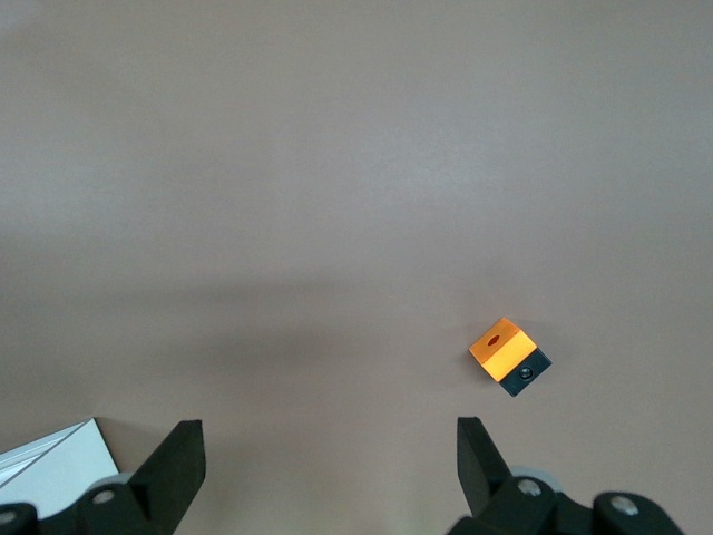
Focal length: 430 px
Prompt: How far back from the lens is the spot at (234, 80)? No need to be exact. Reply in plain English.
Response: Approximately 600 mm.

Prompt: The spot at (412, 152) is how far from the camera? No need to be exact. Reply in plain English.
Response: Estimated at 612 mm.

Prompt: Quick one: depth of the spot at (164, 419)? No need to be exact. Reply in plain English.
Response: Close to 666 mm.

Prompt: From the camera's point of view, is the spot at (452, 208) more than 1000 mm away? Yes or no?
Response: No.

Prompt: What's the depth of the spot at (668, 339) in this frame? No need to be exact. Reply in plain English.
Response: Close to 644 mm.

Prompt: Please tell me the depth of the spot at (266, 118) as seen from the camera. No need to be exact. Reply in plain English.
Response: It's about 607 mm away.

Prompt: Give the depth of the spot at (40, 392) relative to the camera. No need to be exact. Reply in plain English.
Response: I'd say 660 mm.

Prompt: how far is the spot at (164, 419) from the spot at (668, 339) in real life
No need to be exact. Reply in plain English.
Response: I get 782 mm.

